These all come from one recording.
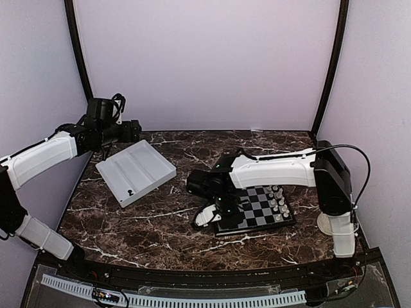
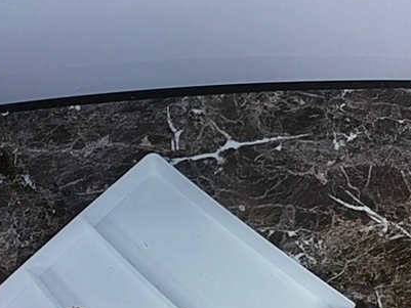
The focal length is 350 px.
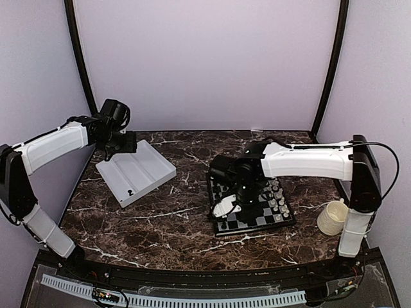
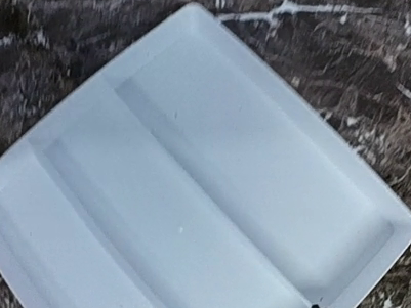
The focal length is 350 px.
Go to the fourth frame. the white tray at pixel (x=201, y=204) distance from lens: 27.5 centimeters
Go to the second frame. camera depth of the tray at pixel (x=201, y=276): 33.3 centimeters
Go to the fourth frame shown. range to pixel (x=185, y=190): 27.8 centimeters
